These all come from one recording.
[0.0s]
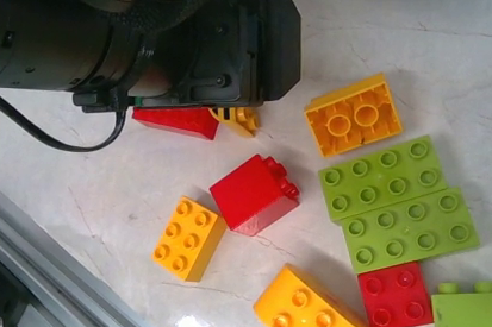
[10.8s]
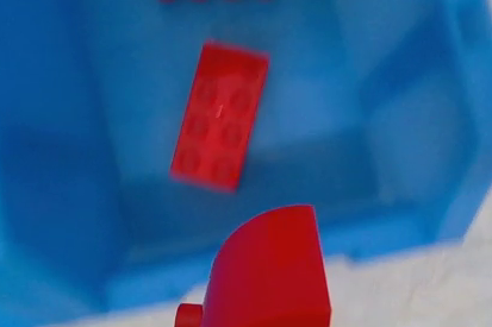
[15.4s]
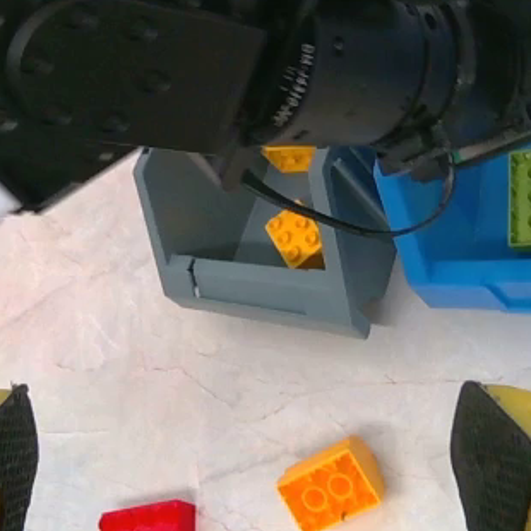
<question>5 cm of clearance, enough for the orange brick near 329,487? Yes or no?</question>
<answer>yes</answer>
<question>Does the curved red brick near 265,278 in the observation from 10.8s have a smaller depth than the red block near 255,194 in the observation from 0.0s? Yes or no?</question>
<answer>yes</answer>
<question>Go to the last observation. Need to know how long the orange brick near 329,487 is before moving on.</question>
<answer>5 cm</answer>
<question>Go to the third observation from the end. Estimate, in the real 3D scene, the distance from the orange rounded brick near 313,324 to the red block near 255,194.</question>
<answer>8 cm</answer>
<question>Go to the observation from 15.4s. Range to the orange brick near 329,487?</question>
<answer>35 cm</answer>
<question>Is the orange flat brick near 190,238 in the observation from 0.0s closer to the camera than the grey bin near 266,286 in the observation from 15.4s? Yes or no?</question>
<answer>yes</answer>
